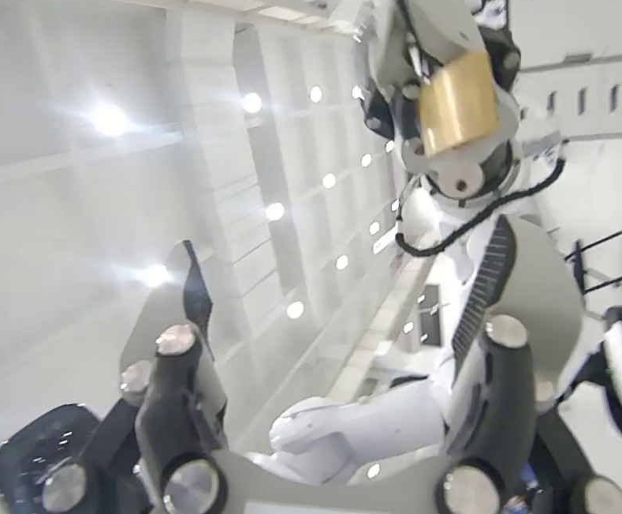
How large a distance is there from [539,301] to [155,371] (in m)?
0.10

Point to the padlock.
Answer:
(456, 106)

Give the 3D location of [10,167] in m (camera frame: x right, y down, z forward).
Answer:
(-2.327, -0.690, 2.821)

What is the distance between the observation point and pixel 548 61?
68.63 inches

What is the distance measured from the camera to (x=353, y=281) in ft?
22.37

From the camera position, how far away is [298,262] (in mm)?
5587

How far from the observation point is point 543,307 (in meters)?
0.10

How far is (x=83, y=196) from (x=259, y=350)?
2.80 metres

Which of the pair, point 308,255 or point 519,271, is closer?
point 519,271

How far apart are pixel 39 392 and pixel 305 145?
14.489 feet

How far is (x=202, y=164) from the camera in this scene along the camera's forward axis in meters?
4.06

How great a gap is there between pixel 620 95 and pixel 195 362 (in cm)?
229.3

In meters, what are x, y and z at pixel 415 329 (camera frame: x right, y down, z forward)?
(1.968, 1.298, 6.990)

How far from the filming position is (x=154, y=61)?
375.5 cm

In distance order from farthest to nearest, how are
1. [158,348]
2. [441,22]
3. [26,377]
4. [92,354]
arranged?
[92,354] → [26,377] → [441,22] → [158,348]

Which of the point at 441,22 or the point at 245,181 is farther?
the point at 245,181

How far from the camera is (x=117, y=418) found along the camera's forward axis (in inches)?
3.68

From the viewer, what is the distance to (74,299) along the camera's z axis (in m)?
3.38
